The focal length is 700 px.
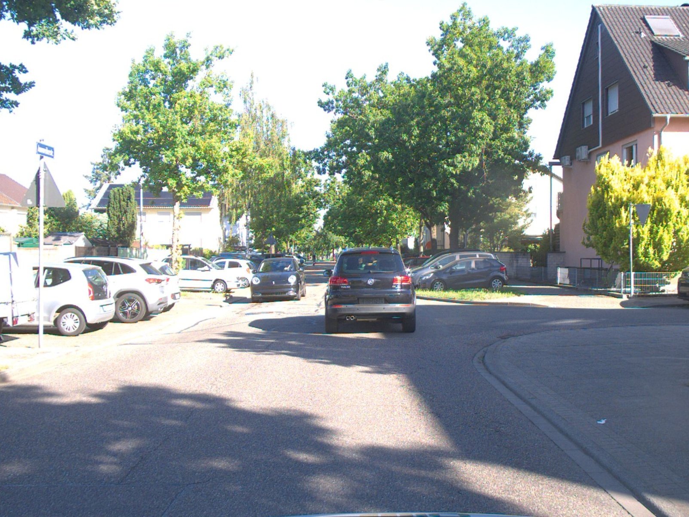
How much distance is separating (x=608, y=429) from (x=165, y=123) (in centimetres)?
2218

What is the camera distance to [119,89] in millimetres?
26504

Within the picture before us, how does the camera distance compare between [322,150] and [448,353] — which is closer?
[448,353]

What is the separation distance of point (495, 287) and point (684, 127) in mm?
9880

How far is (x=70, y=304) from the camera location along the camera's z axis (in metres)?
15.1

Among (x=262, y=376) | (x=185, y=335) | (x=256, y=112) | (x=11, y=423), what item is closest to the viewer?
(x=11, y=423)

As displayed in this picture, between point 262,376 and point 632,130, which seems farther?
point 632,130

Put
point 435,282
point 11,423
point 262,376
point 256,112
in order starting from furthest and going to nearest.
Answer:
point 256,112 → point 435,282 → point 262,376 → point 11,423

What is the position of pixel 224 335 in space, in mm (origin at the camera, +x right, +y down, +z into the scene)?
(-2423, 1479, 14202)

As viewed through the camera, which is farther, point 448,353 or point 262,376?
point 448,353

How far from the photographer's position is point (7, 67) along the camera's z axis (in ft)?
43.7

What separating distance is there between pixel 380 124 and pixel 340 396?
90.4ft

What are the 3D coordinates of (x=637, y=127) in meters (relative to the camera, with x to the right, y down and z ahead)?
(12.47, -5.32, 29.01)

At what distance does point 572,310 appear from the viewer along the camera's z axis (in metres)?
18.6

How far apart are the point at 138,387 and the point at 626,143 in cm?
2722

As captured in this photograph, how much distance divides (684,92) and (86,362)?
26.0 m

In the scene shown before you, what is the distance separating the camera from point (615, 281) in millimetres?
25818

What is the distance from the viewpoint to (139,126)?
2766 cm

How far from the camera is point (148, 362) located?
35.0ft

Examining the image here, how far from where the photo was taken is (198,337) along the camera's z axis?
46.4ft

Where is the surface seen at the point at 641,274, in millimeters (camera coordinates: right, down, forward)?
(10681, 544, 24491)

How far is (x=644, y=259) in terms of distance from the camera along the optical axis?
2279 cm

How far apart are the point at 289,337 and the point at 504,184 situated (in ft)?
74.6
